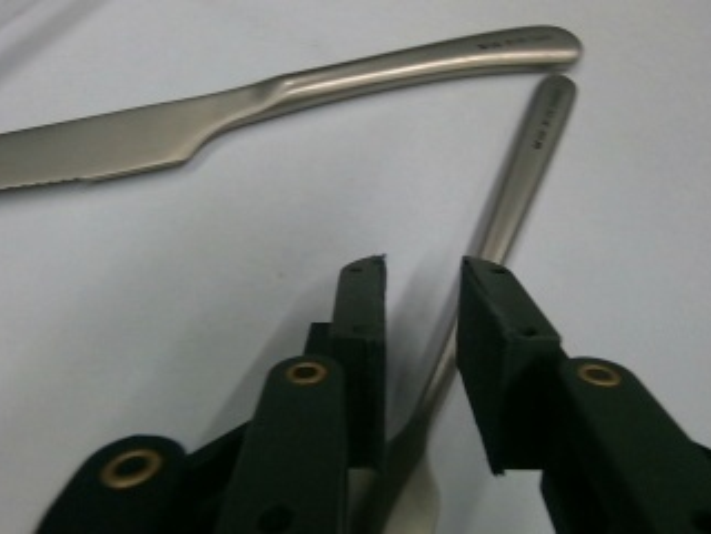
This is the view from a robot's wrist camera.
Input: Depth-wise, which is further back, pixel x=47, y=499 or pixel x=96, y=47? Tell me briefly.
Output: Probably pixel x=96, y=47.
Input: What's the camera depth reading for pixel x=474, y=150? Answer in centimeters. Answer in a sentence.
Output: I'd estimate 14.7 cm.
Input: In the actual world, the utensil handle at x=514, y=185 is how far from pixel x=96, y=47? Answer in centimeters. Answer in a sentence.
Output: I get 13.7 cm.
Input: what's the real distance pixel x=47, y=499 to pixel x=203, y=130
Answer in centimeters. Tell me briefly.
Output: 9.8 cm
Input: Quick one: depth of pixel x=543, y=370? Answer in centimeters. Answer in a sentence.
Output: The depth is 7.2 cm.
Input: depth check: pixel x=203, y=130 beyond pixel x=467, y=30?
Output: No
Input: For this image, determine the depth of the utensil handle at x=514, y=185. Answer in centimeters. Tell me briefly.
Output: About 14.2 cm.
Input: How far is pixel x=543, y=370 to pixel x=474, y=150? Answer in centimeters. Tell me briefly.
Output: About 9.2 cm apart.
